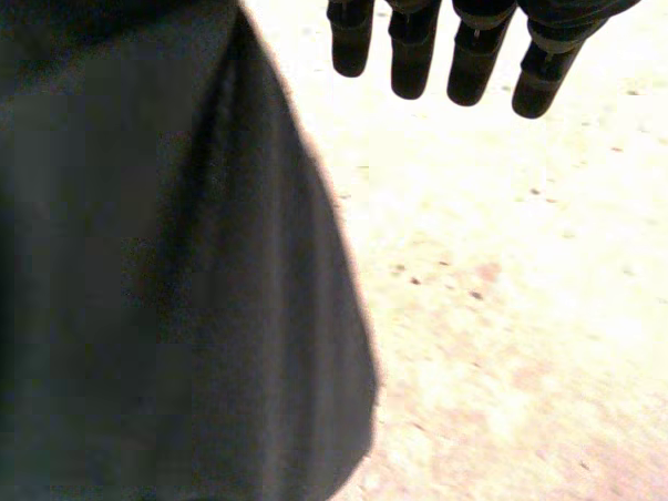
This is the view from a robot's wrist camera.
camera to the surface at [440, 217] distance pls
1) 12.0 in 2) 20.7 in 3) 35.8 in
2)
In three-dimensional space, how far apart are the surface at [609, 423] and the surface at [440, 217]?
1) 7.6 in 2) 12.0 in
2)
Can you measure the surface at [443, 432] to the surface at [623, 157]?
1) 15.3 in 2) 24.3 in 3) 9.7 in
1)
